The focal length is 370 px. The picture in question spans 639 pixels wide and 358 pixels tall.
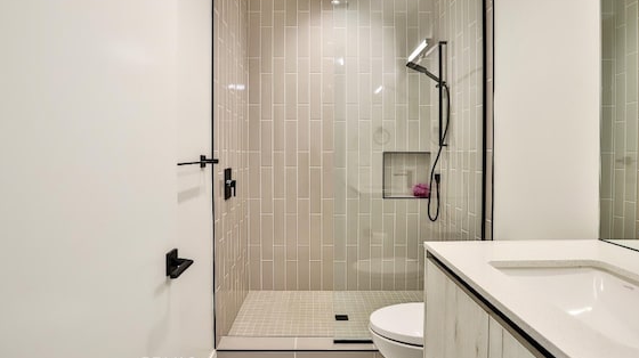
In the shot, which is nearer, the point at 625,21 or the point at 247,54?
the point at 625,21

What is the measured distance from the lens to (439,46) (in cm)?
203

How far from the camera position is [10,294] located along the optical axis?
0.47 meters

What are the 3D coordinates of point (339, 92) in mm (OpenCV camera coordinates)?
(116, -502, 2116)

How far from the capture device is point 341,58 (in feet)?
6.89

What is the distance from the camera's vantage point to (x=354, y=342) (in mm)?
2107

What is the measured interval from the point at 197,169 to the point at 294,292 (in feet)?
5.33

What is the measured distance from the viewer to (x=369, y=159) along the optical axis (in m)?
2.08

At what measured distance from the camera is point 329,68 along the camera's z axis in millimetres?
2924

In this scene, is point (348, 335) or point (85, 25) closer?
point (85, 25)

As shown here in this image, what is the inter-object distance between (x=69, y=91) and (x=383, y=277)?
1.89 m

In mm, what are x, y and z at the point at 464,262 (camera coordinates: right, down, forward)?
(447, 257, 1145)

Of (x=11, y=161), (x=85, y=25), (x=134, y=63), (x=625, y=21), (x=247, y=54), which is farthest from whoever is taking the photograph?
(x=247, y=54)

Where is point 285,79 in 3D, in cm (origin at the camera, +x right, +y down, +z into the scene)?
(-27, -81, 293)

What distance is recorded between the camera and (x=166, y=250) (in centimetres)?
90

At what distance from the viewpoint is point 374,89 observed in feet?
6.71

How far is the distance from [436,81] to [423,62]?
129 mm

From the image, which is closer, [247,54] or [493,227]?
[493,227]

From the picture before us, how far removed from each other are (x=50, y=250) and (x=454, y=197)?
6.20 ft

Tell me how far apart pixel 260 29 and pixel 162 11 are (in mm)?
2183

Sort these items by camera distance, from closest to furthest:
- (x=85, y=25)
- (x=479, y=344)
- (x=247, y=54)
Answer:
(x=85, y=25), (x=479, y=344), (x=247, y=54)

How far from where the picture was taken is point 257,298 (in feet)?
9.46

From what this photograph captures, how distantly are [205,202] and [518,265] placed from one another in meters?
1.40
